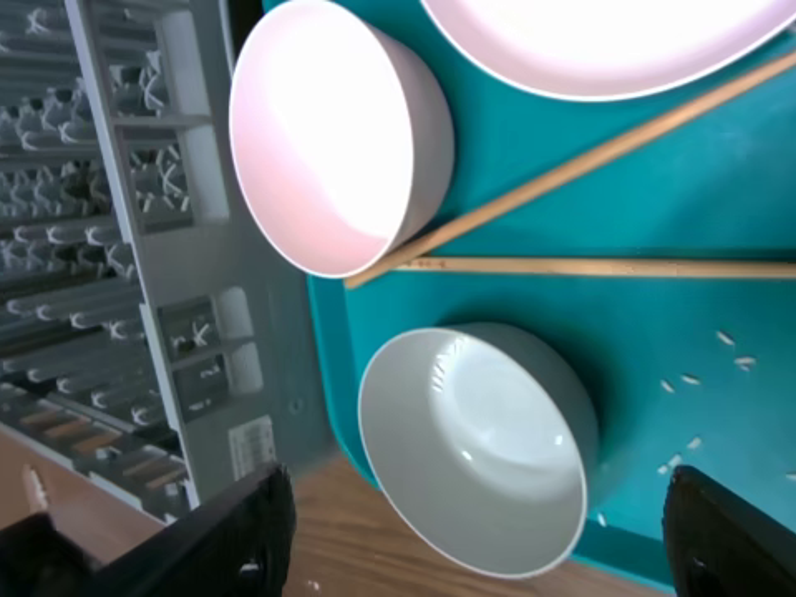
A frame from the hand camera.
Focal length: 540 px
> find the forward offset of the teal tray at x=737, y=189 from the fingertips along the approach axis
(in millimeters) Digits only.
121
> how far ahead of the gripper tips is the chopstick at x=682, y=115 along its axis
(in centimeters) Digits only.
13.2
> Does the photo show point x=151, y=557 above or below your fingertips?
below
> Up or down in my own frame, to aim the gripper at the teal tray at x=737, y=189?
up
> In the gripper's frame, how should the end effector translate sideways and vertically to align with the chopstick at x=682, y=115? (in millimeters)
73 to the right, then 50 up
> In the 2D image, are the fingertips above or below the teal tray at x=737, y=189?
below
